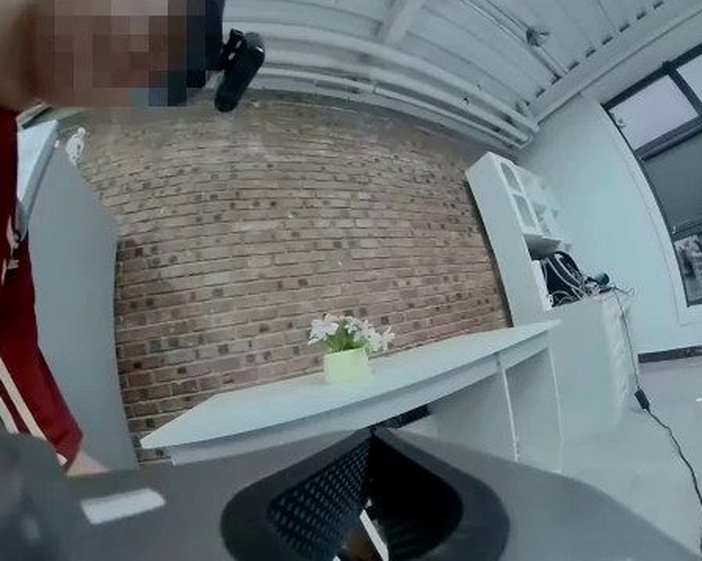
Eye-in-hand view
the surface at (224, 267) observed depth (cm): 94.7
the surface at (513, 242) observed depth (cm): 130.4
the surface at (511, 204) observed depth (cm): 129.2
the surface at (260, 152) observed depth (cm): 117.9
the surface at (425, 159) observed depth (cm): 159.8
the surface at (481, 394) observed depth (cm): 62.5
